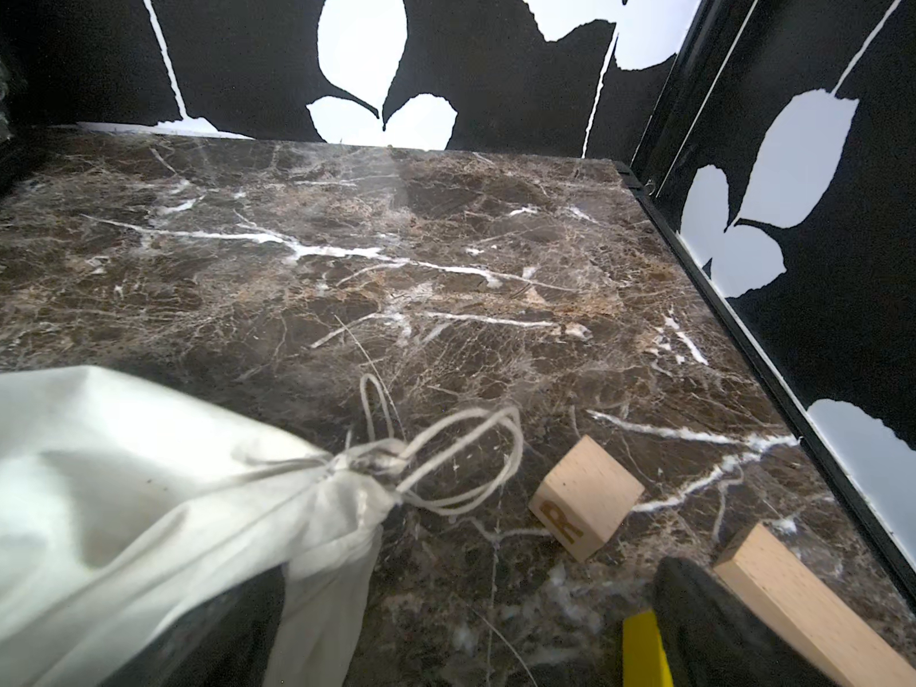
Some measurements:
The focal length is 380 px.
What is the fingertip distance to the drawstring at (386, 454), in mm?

about 95 mm

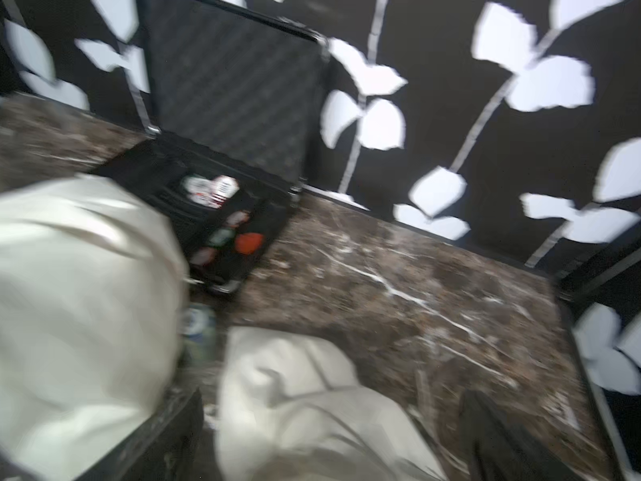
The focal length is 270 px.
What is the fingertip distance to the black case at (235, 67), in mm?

about 440 mm

